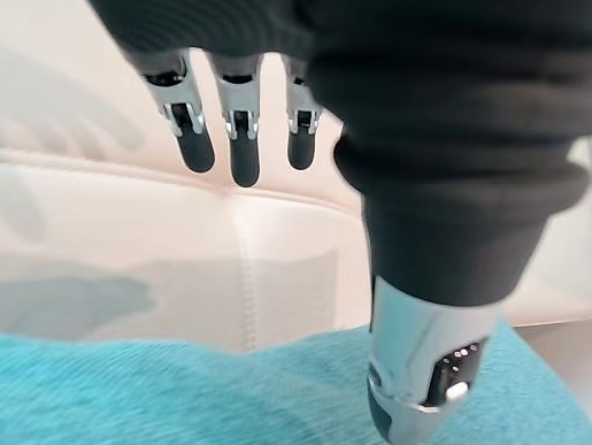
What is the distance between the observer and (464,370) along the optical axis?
2.67 inches

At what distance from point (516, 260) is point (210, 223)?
245 mm

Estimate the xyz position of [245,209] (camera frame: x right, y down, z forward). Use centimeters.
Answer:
(-4.4, -1.1, 30.3)

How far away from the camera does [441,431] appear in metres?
0.14

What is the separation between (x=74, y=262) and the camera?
0.661 ft

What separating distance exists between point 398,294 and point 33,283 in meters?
0.20

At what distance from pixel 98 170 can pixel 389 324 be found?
21.9 cm

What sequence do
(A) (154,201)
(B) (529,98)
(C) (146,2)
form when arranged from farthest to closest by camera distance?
1. (A) (154,201)
2. (C) (146,2)
3. (B) (529,98)

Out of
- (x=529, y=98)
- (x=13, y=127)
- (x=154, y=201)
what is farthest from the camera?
(x=154, y=201)

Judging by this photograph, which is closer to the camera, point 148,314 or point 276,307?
point 148,314

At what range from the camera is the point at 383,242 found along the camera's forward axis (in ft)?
0.20

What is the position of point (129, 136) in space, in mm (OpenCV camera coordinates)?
(-114, -59, 245)

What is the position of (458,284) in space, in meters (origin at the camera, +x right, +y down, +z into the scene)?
(0.027, 0.010, 0.056)

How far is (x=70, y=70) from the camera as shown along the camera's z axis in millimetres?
222

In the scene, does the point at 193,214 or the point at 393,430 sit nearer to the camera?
the point at 393,430

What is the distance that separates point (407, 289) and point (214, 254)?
229 millimetres

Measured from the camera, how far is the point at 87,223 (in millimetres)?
212

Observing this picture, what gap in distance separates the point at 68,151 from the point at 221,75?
0.13 meters

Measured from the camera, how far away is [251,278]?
289 millimetres

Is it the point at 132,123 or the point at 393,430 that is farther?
the point at 132,123

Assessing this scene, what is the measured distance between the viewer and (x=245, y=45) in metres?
0.07

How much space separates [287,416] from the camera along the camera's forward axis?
0.10 metres

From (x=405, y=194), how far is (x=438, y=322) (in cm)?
2.5
